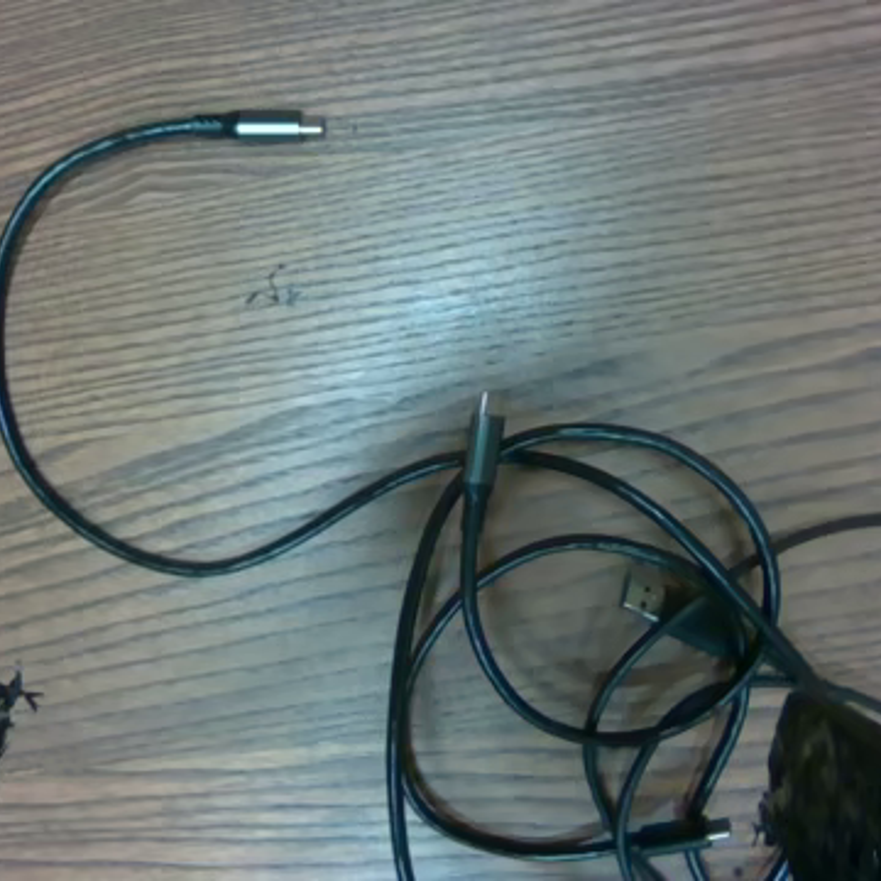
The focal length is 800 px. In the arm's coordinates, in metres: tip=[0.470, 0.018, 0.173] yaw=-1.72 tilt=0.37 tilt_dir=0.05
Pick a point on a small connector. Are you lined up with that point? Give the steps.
Small connector: at (263, 126)
Spot straight below the gripper: (432, 507)
Error right in the image ≈ -0.057 m
Error up in the image ≈ 0.127 m
Image right, in the arm's axes = (cos(yaw), sin(yaw)) = (cos(-1.72), sin(-1.72)) = (-0.149, -0.989)
Image up, in the arm's axes = (-sin(yaw), cos(yaw)) = (0.989, -0.149)
Move = error right × image right + error up × image up = -0.057 × (-0.149, -0.989) + 0.127 × (0.989, -0.149) = (0.134, 0.037) m
Target = tip + move = (0.470, 0.018) + (0.134, 0.037) = (0.604, 0.055) m
Length of the move = √(0.134² + 0.037²) = 0.139 m
Lined up (within 0.02 m)? 0.139 ≥ 0.02, so no
